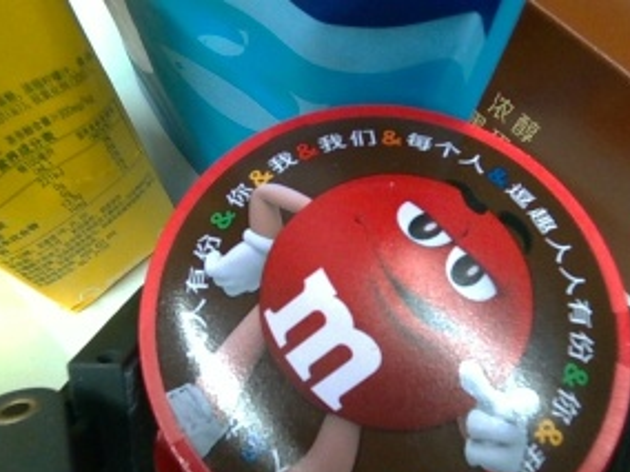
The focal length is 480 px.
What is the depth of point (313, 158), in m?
0.076
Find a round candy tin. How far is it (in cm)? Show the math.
Pixel: (384, 337)
Edges: (143, 317), (628, 317)
Size in pixels = 628 - 143 = 485 px
Real size ≈ 6.9 cm
Depth = focal length × real size / size in pixels = 480 × 6.9 / 485 = 6.8 cm
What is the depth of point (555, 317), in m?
0.068
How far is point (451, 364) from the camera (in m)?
0.065
